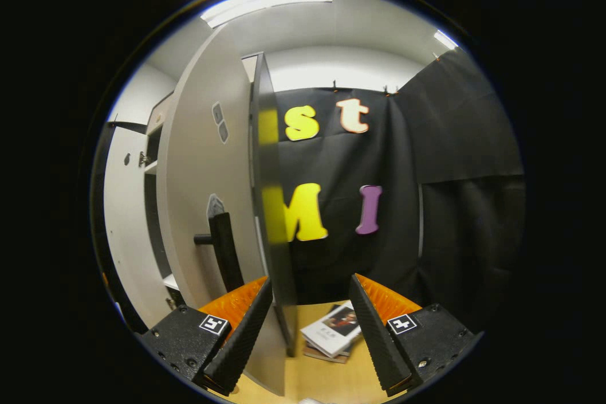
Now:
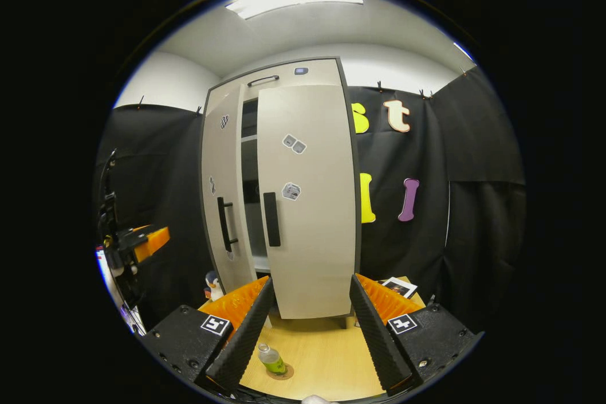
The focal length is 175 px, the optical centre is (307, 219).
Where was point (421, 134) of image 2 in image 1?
[383, 134]
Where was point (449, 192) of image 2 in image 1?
[420, 196]
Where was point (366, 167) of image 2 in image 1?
[313, 176]
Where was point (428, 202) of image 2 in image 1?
[395, 210]
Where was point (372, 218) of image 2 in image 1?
[323, 234]
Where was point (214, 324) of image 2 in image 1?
on the gripper
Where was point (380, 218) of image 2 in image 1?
[333, 233]
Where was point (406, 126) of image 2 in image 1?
[364, 126]
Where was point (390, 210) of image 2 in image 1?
[345, 222]
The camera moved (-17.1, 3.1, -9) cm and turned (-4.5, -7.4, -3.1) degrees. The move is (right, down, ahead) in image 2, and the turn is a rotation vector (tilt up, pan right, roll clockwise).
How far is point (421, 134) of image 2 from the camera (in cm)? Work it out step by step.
Same point in image 1: (383, 134)
Lens distortion: too large to triangulate
Depth ≈ 73.1 cm
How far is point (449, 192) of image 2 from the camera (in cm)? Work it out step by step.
Same point in image 1: (420, 196)
Lens distortion: too large to triangulate
Depth ≈ 77.3 cm
